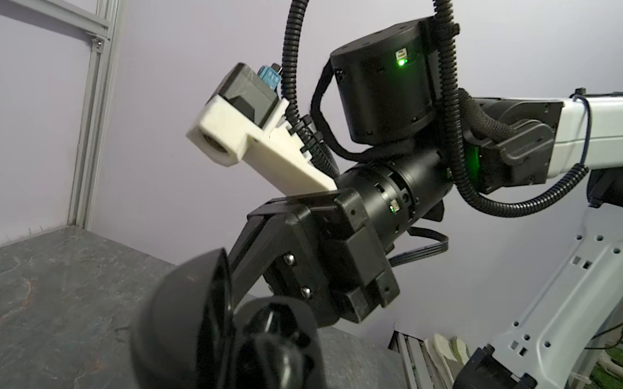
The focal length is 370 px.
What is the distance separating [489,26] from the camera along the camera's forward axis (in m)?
0.671

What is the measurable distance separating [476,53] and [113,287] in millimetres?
717

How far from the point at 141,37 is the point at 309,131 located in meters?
0.653

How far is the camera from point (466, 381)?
42.6cm

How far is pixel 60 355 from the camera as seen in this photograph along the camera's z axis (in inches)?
15.74

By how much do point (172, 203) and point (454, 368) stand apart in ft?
1.998

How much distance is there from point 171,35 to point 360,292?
2.273 feet

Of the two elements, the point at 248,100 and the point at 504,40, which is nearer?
the point at 248,100

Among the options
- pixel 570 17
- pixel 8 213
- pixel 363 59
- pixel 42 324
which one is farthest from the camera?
pixel 570 17

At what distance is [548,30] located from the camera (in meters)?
0.666

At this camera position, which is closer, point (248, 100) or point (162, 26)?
point (248, 100)

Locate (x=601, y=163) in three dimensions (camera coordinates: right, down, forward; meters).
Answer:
(0.244, -0.024, 0.349)

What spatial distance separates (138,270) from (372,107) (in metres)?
0.568

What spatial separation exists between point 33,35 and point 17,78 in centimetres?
7.3

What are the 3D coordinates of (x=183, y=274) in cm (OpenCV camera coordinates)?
(-2.9, 1.7, 7.9)

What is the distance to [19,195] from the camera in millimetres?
616

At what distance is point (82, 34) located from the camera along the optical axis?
0.673 meters

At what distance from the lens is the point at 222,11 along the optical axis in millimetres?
704

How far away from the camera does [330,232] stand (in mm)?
206

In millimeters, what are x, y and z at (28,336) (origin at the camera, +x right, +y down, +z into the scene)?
(-347, 164, 407)

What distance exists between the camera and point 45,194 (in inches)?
26.60

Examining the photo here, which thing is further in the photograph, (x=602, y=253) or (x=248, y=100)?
(x=602, y=253)

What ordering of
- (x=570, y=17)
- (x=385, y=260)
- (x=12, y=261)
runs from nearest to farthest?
(x=385, y=260)
(x=12, y=261)
(x=570, y=17)
